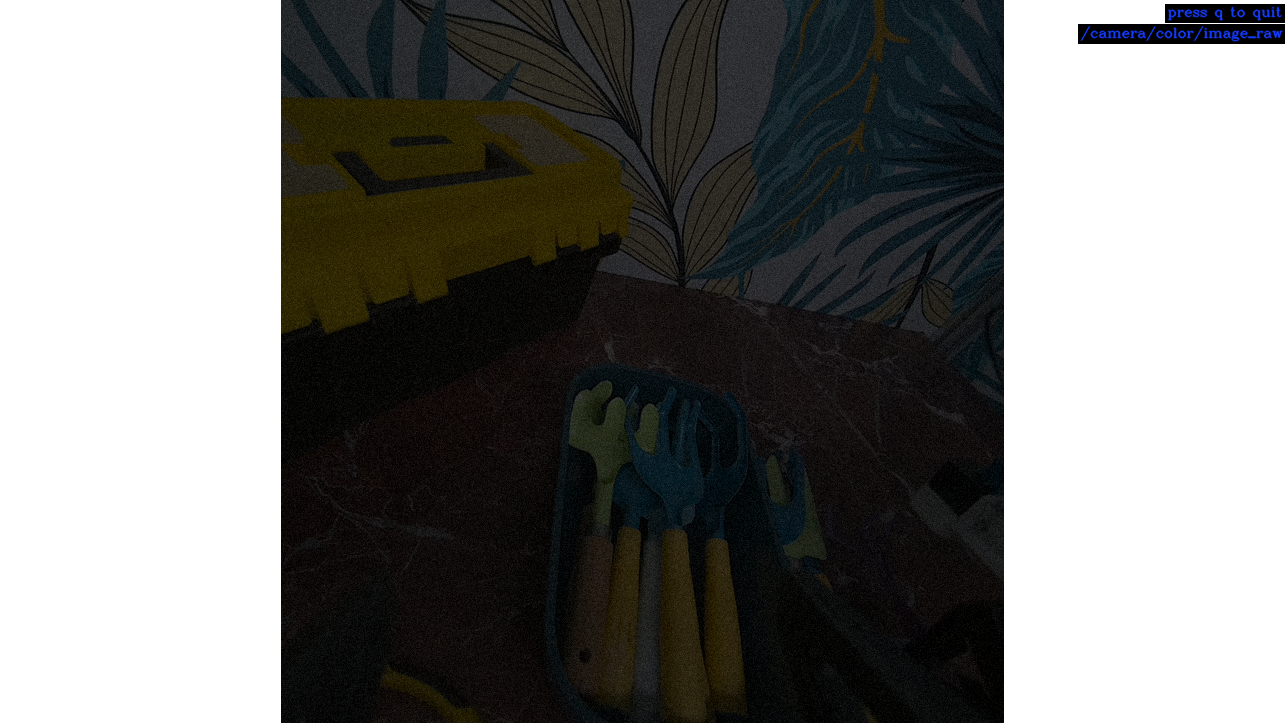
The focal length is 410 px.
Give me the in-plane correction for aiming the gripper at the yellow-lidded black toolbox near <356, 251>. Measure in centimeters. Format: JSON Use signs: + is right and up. {"right_cm": -13, "up_cm": 4}
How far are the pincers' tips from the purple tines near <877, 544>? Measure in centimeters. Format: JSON {"estimate_cm": 43}
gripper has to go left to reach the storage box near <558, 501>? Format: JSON {"estimate": true}
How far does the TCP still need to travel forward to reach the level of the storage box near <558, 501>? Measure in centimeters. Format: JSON {"estimate_cm": 13}
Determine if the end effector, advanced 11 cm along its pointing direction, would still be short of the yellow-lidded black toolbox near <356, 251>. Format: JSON {"estimate": true}
